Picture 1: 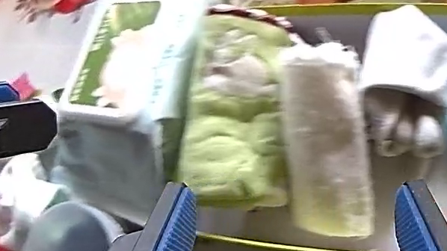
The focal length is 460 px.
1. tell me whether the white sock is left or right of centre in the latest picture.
Right
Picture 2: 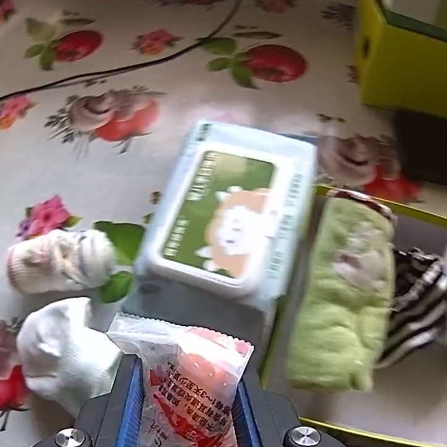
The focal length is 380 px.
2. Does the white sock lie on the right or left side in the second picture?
Left
